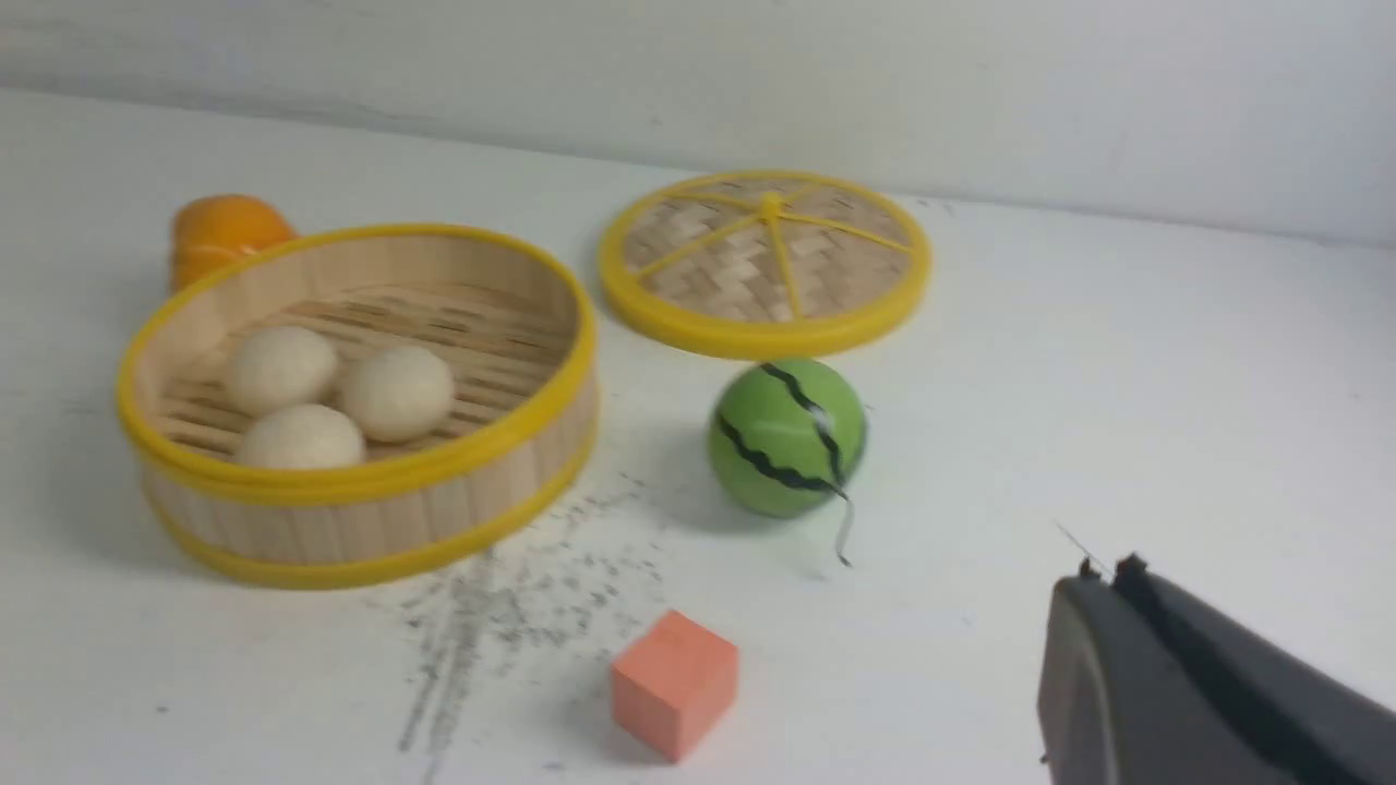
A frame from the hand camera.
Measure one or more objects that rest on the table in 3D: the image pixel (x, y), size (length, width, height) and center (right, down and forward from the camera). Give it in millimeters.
pink cube block: [672, 685], [38, 37, 36], [-8, 117, 379] mm

